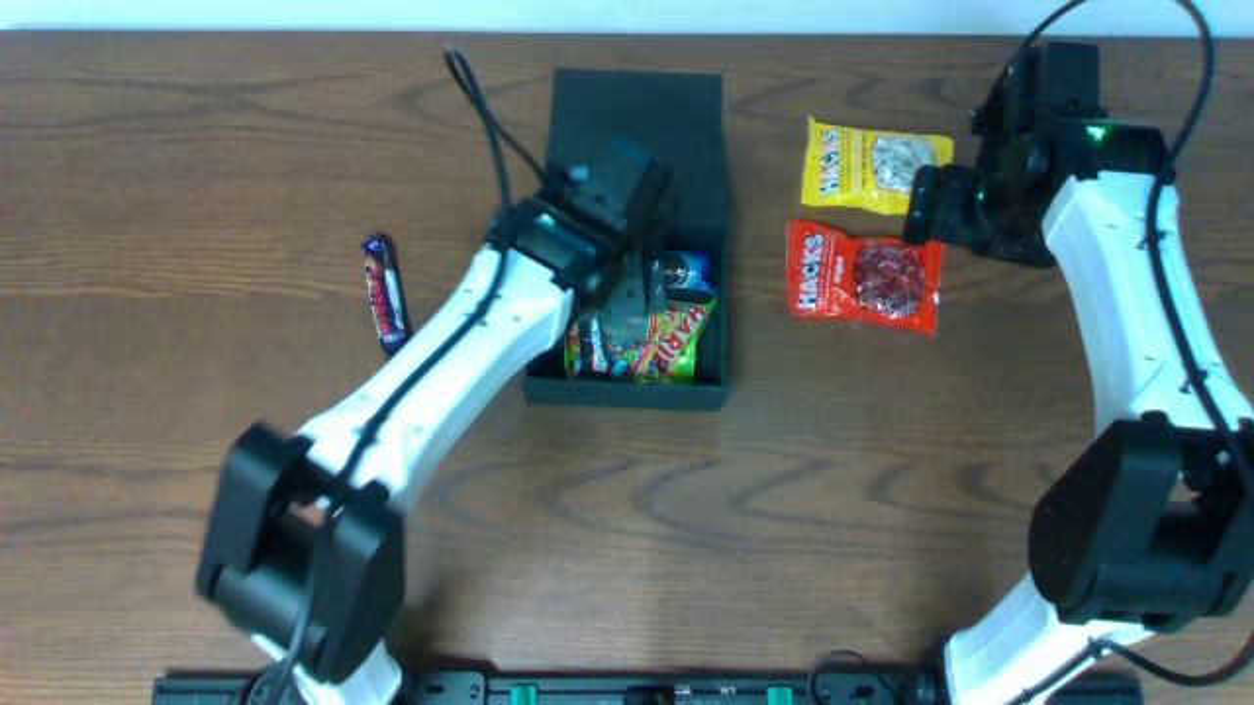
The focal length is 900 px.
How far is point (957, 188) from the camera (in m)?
0.74
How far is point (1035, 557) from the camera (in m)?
0.52
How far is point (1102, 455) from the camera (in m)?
0.45
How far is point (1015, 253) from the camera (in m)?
0.74
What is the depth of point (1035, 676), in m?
0.59
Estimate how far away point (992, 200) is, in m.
0.68
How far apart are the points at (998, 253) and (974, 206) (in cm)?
5.5
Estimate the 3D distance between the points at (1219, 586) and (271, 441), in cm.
49.2
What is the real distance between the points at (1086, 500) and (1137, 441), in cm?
4.5
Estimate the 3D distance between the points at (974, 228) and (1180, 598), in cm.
34.3
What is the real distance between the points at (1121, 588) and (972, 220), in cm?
34.2
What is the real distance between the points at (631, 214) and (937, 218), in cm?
27.1
